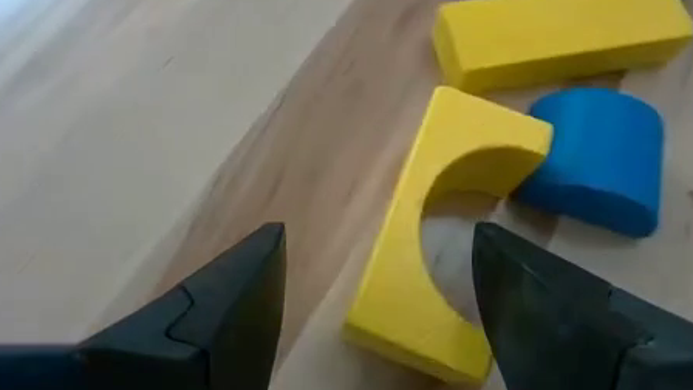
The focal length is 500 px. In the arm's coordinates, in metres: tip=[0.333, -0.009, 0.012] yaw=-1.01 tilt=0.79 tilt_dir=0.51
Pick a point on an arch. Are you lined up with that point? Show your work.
Arch: pixel (404, 291)
Going straight down, the gripper lands at: (385, 248)
Offset right in the picture ≈ 0.003 m
Offset up in the picture ≈ -0.010 m
Picture right, in the arm's axes = (cos(yaw), sin(yaw)) = (cos(-1.01), sin(-1.01)) = (0.532, -0.847)
Picture up, in the arm's axes = (-sin(yaw), cos(yaw)) = (0.847, 0.532)
Move = offset right × picture right + offset up × picture up = 0.003 × (0.532, -0.847) + (-0.010) × (0.847, 0.532) = (-0.007, -0.008) m
Goal = tip + move = (0.333, -0.009) + (-0.007, -0.008) = (0.326, -0.017) m
Distance to move = √((-0.007)² + (-0.008)²) = 0.011 m
Lined up (within 0.02 m)? 0.011 < 0.02, so yes
